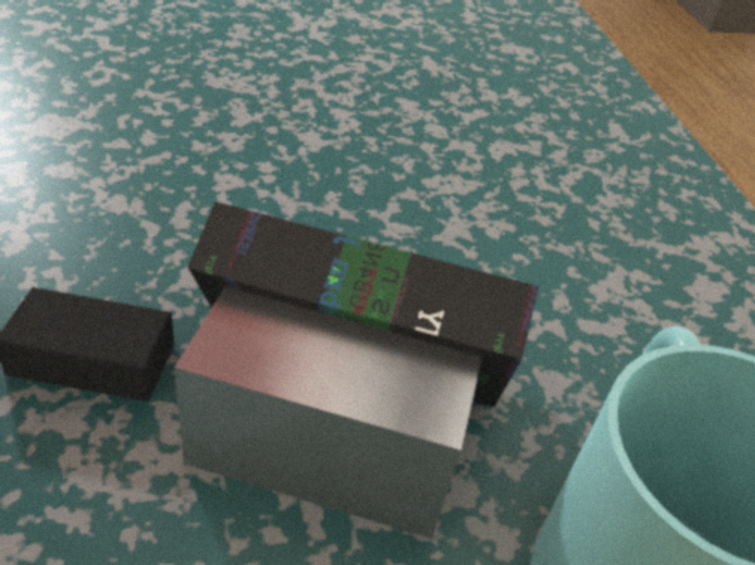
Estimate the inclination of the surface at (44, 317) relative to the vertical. About 90 degrees
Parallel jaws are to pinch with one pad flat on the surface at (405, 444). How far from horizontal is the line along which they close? About 0 degrees
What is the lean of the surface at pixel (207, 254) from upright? About 64 degrees
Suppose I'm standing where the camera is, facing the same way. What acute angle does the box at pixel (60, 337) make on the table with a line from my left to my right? About 8 degrees
